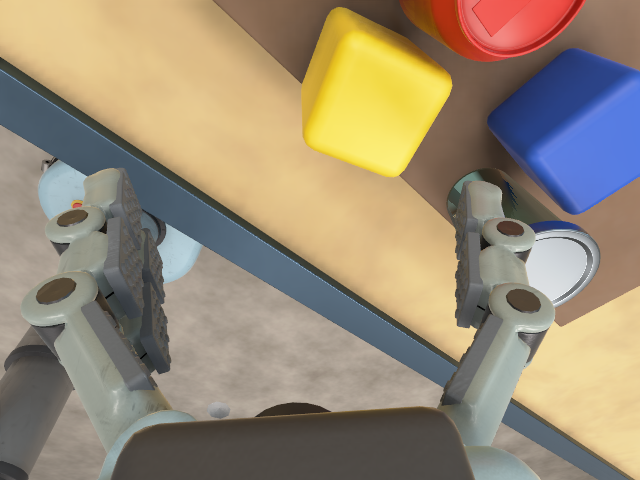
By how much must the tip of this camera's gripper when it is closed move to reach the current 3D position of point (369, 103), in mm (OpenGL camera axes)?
(28, 49, -22)

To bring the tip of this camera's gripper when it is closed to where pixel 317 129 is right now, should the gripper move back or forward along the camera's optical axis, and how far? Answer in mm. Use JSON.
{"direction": "forward", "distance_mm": 29}

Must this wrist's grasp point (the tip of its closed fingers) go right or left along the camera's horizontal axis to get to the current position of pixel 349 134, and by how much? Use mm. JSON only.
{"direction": "right", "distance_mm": 20}

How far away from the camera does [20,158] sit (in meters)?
1.28

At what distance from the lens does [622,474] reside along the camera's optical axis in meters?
0.91

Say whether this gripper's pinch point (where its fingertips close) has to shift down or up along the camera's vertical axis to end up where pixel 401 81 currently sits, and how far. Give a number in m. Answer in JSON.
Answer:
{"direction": "up", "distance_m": 0.056}

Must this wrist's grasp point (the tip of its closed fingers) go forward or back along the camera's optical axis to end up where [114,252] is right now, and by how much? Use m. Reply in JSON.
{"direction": "back", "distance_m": 0.051}

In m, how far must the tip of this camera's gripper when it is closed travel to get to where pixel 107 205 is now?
0.07

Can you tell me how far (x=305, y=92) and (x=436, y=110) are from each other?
76mm

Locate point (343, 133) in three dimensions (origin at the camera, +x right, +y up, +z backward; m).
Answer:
(0.011, 0.049, -0.175)

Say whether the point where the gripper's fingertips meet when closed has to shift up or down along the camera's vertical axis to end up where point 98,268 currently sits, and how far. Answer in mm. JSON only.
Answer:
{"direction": "down", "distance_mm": 18}

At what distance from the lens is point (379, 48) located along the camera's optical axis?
156 mm

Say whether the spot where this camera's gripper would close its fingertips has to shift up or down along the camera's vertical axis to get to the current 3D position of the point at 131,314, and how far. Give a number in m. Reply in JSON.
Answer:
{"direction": "down", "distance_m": 0.031}

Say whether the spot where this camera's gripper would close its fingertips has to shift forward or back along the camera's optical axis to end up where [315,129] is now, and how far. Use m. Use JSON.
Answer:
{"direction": "forward", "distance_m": 0.029}

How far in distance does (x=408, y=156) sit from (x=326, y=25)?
8.9 cm

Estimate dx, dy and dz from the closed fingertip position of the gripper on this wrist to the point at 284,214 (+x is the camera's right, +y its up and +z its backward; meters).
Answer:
(-0.033, 0.017, -0.276)

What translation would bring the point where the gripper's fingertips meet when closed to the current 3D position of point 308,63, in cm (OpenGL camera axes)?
(-0.1, 9.9, -9.2)

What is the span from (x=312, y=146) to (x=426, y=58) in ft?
0.21

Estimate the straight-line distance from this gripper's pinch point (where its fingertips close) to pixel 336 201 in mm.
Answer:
271

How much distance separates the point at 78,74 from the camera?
32.3 centimetres
